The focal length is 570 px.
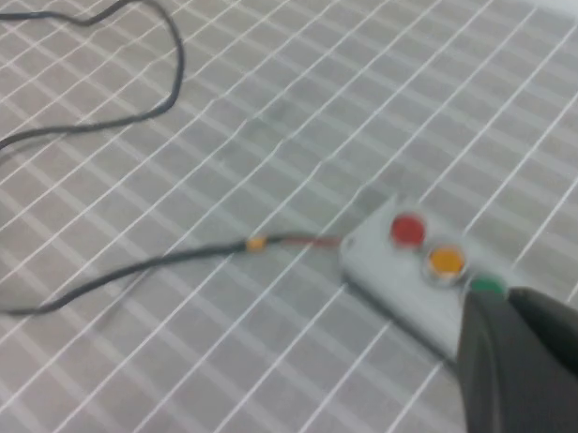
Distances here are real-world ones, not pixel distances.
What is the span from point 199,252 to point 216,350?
3.69 inches

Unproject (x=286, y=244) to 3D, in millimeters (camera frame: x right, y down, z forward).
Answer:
(-2, 24, 497)

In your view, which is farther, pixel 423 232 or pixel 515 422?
pixel 423 232

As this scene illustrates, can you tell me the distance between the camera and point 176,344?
17.89 inches

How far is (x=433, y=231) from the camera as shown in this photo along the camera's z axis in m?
0.423

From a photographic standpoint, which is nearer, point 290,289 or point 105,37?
point 290,289

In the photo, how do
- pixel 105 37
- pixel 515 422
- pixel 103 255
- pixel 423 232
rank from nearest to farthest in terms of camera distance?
1. pixel 515 422
2. pixel 423 232
3. pixel 103 255
4. pixel 105 37

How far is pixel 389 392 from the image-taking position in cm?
41.5

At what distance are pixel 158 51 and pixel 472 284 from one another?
0.452m

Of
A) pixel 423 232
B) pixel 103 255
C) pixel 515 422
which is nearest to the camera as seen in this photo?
pixel 515 422

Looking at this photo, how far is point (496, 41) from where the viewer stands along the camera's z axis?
609mm

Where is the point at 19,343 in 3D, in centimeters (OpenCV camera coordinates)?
(-22.4, 10.6, 47.1)

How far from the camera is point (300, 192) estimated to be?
0.526 meters

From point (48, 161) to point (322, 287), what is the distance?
315 mm

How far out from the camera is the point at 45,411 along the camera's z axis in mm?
435

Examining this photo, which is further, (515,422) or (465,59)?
(465,59)

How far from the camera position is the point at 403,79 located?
0.595m

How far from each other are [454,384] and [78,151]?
16.60 inches

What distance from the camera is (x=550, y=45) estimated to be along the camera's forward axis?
59.6 centimetres

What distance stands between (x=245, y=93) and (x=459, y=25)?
0.246m

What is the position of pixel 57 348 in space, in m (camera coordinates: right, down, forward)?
(-0.189, 0.108, 0.465)

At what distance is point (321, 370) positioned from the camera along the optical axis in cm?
42.9

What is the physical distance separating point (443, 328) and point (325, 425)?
0.110 m
